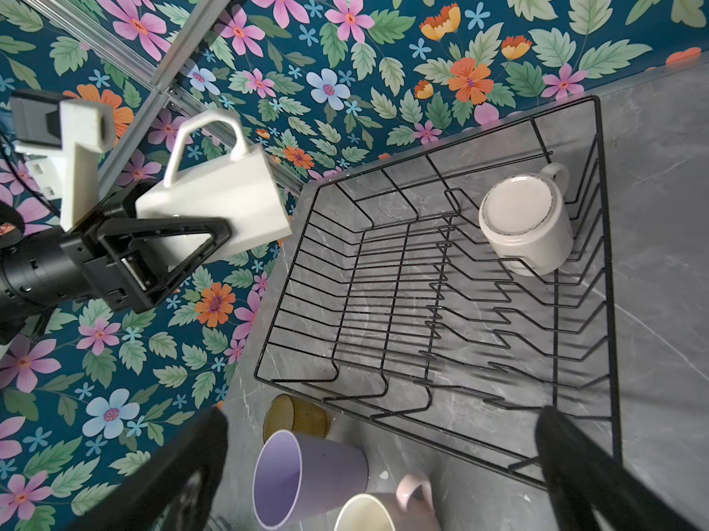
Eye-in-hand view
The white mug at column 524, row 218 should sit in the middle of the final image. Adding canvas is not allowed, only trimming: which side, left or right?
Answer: left
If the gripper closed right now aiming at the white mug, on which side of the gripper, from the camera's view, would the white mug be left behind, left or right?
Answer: right
